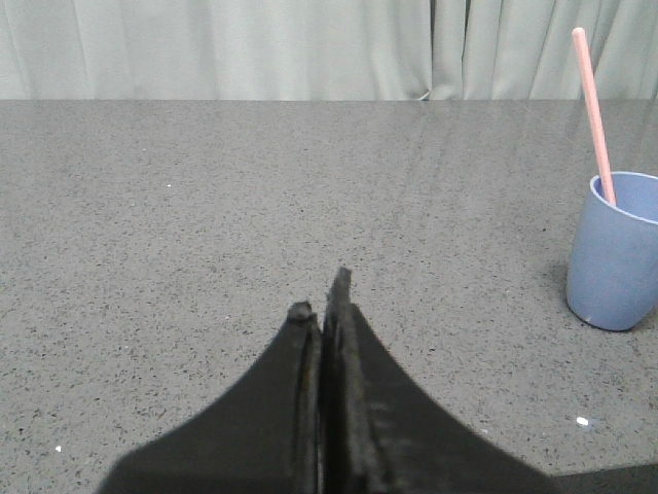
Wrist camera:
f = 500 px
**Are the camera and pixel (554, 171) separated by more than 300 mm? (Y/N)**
Y

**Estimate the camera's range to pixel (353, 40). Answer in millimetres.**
approx. 773 mm

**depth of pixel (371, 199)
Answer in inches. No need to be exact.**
approx. 22 in

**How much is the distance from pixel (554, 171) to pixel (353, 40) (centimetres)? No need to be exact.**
approx. 35 cm

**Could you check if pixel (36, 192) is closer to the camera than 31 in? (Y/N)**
Y

